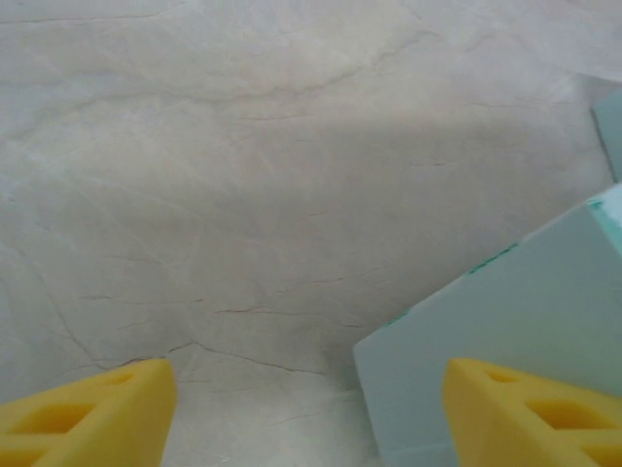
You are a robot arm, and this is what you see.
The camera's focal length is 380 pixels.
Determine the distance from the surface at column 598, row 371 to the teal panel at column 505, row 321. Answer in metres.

0.020 m or so.

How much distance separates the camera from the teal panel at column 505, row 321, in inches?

It's about 3.5 in away.

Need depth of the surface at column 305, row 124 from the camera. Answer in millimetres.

About 208 mm.

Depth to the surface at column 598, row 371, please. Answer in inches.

About 2.9 in from the camera.

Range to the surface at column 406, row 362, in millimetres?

Looks like 125 mm.

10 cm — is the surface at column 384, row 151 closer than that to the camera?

No

